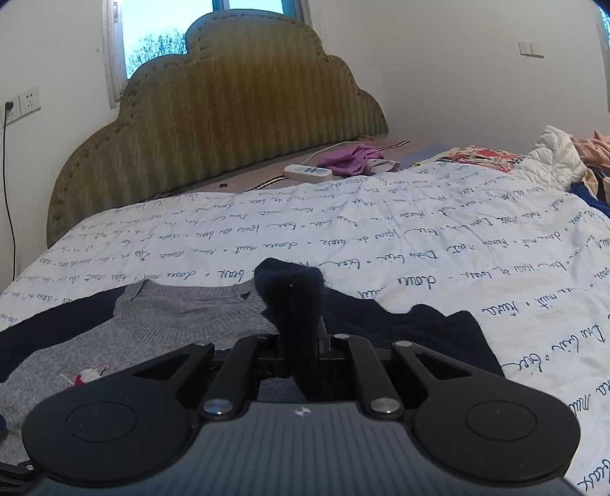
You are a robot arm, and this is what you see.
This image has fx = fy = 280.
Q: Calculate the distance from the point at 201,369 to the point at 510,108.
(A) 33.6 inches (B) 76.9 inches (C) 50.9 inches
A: B
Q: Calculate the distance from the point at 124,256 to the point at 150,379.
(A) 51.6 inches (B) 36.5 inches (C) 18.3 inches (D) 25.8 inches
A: C
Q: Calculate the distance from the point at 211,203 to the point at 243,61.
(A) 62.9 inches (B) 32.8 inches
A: B
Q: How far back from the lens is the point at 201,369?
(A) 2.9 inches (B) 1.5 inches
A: A
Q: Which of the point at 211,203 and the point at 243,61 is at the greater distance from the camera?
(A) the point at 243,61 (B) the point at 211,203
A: A
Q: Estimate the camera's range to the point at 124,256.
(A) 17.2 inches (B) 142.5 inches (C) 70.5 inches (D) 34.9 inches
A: A
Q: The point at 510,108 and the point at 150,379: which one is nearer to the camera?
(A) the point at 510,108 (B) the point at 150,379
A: B
